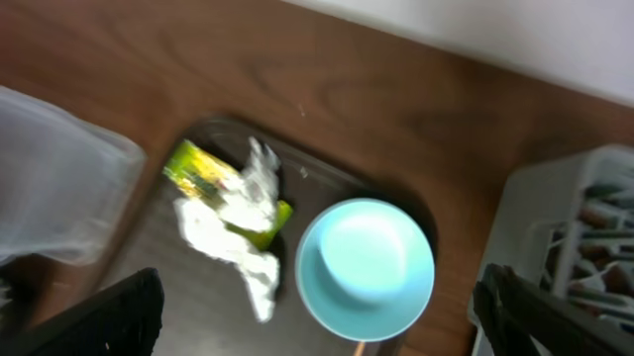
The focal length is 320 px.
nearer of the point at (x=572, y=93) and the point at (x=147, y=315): the point at (x=147, y=315)
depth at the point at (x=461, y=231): 33.3 cm
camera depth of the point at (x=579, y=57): 32.4 cm
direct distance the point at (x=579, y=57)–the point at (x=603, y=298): 23.6 cm
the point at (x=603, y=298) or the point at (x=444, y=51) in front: the point at (x=603, y=298)
